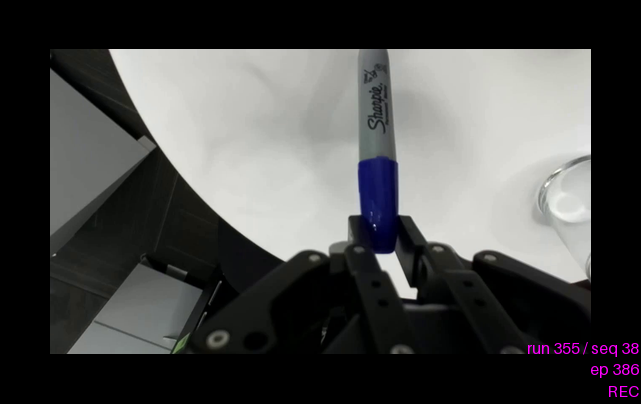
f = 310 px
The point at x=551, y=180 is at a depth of 28.6 centimeters.
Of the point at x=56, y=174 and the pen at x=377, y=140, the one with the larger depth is the point at x=56, y=174.
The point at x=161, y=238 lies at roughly 135.8 centimeters from the camera.
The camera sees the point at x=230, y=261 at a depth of 79.3 centimeters.
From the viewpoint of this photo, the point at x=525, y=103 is 25.6 centimeters away.
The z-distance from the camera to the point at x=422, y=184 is 31.1 centimeters.
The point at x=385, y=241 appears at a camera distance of 15.9 centimeters.
